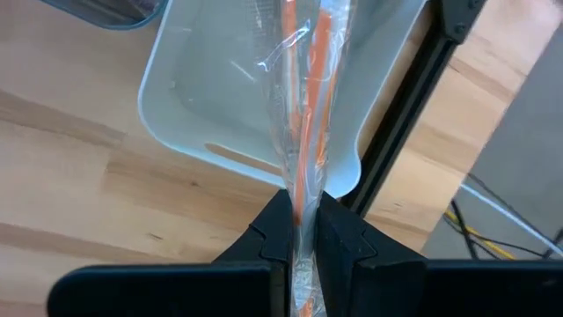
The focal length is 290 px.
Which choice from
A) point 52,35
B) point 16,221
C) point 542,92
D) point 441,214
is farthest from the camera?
point 542,92

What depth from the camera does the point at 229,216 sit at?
263 millimetres

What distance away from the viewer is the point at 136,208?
241 mm

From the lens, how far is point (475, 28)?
26.6cm

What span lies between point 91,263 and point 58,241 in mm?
32

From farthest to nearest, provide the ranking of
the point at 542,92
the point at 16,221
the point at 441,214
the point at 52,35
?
the point at 542,92
the point at 441,214
the point at 16,221
the point at 52,35

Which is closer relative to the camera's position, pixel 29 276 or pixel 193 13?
pixel 193 13

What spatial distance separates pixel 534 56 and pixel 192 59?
13.33 inches

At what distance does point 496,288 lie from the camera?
1.39 inches

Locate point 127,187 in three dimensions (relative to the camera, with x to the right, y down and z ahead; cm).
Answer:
(-12.5, 2.6, 23.4)

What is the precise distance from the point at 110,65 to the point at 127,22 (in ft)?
0.108

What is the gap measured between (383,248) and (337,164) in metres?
0.144

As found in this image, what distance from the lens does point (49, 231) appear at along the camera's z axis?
9.06 inches

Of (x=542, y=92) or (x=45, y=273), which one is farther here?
(x=542, y=92)

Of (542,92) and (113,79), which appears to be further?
(542,92)

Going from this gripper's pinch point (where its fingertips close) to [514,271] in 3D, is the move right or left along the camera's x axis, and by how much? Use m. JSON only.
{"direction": "right", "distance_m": 0.018}

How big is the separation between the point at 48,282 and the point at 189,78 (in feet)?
0.695

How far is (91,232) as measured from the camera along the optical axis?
0.780 ft

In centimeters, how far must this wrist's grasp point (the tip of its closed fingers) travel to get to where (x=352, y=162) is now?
10.1

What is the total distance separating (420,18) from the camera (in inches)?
9.48

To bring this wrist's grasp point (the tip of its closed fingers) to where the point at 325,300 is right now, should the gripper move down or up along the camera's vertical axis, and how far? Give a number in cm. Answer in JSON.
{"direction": "down", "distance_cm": 2.5}

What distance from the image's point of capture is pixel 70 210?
0.229m

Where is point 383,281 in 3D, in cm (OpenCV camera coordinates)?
(1.9, 2.2, 5.1)

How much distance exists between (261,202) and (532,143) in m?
1.847

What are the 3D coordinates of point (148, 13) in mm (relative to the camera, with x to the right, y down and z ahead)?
(-91, -99, 197)

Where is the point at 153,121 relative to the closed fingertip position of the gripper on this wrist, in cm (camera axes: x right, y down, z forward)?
(-7.7, -3.7, 4.0)

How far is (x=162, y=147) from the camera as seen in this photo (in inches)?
9.10
